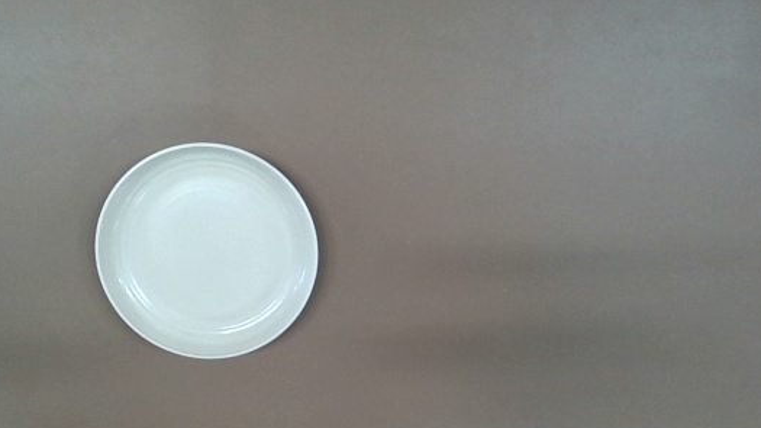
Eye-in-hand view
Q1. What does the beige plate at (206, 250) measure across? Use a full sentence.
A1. The width of the beige plate at (206, 250) is 20.0cm.

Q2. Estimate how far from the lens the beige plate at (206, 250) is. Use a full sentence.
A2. The z-distance from the camera to the beige plate at (206, 250) is 52.5cm.

